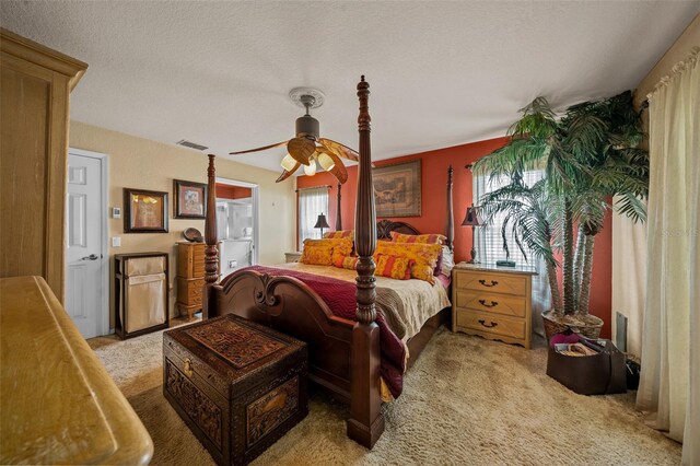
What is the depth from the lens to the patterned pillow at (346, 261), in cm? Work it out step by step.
Opposite edges: (332, 258), (356, 264)
Real size across the view ≈ 31.0 cm
Size in pixels = √((356 − 332)² + (264 − 258)²) = 25 px
Focal length ≈ 260 px
Depth = focal length × real size / size in pixels = 260 × 31.0 / 25 = 322.4 cm
